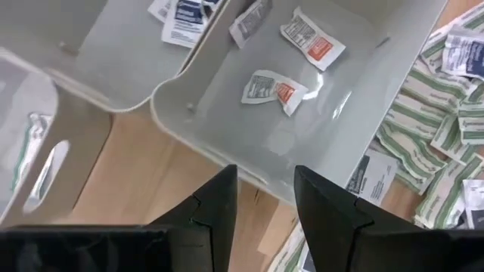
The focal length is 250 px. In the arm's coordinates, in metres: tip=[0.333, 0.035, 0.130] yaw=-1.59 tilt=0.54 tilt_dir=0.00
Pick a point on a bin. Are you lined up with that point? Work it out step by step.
Bin: pixel (243, 134)
Going straight down, the gripper lands at: (260, 181)
Offset right in the picture ≈ -0.013 m
Offset up in the picture ≈ 0.045 m
Picture right, in the arm's axes = (cos(yaw), sin(yaw)) = (cos(-1.59), sin(-1.59)) = (-0.019, -1.000)
Picture up, in the arm's axes = (-sin(yaw), cos(yaw)) = (1.000, -0.019)
Move = offset right * picture right + offset up * picture up = -0.013 * (-0.019, -1.000) + 0.045 * (1.000, -0.019) = (0.045, 0.012) m
Goal = tip + move = (0.333, 0.035) + (0.045, 0.012) = (0.378, 0.047) m
Distance to move = sqrt(0.045^2 + 0.012^2) = 0.047 m
Lined up (within 0.02 m)? 0.047 >= 0.02, so no
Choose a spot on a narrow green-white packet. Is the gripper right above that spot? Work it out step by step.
Narrow green-white packet: pixel (422, 162)
Going straight down, the gripper lands at: (260, 181)
Offset right in the picture ≈ 0.153 m
Offset up in the picture ≈ 0.017 m
Picture right, in the arm's axes = (cos(yaw), sin(yaw)) = (cos(-1.59), sin(-1.59)) = (-0.019, -1.000)
Picture up, in the arm's axes = (-sin(yaw), cos(yaw)) = (1.000, -0.019)
Move = offset right * picture right + offset up * picture up = 0.153 * (-0.019, -1.000) + 0.017 * (1.000, -0.019) = (0.014, -0.153) m
Goal = tip + move = (0.333, 0.035) + (0.014, -0.153) = (0.347, -0.118) m
Distance to move = sqrt(0.014^2 + (-0.153)^2) = 0.154 m
Lined up (within 0.02 m)? 0.154 >= 0.02, so no
